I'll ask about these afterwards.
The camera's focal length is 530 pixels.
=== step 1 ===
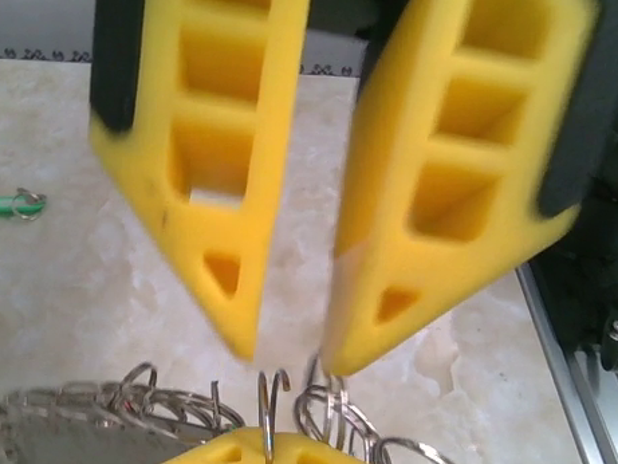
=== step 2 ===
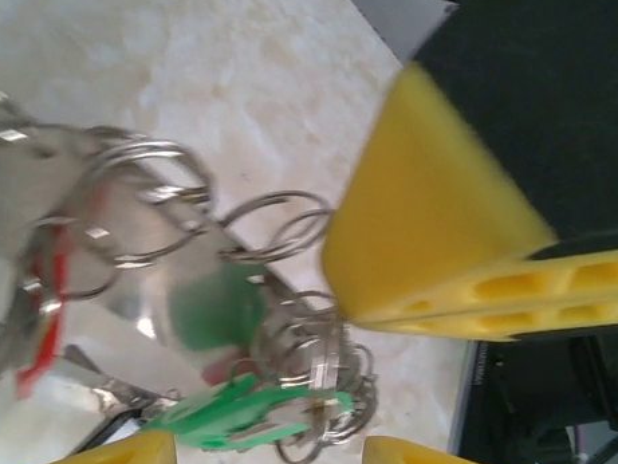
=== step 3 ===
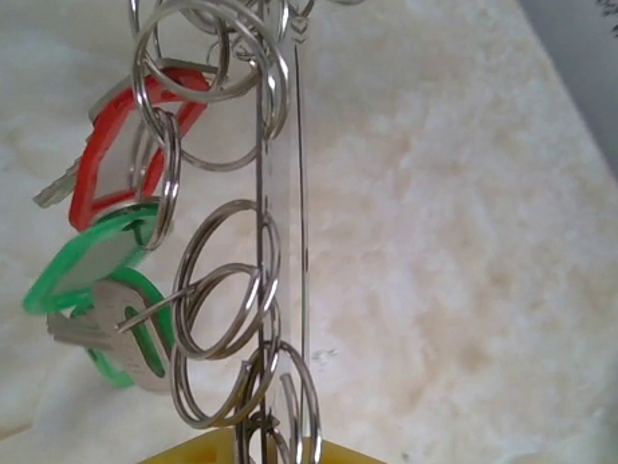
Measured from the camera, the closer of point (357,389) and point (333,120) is point (357,389).
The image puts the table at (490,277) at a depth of 0.370 m.
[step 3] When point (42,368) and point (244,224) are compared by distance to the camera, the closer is point (42,368).
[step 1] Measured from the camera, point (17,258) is 0.368 m away.
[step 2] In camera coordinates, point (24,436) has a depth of 0.173 m.
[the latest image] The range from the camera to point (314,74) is 0.327 m.
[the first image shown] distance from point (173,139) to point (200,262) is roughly 0.017 m
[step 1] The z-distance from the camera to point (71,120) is 0.492 m.
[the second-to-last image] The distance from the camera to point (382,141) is 0.083 m.
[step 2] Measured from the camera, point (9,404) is 0.174 m away.
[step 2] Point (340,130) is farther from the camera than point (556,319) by 0.309 m.
